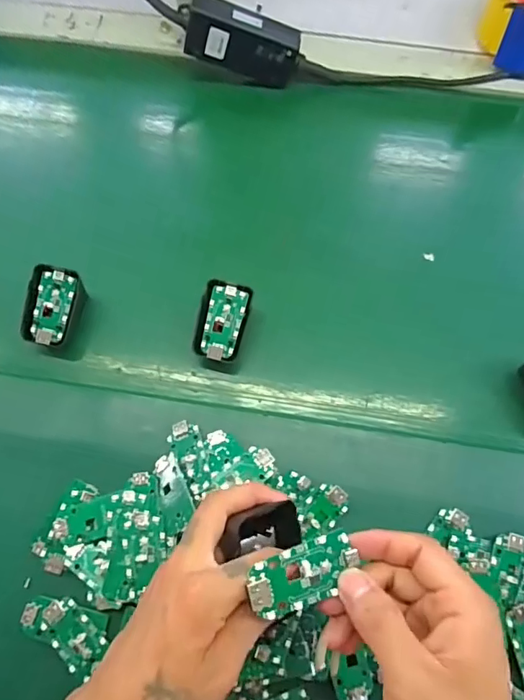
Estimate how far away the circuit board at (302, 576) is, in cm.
25.9
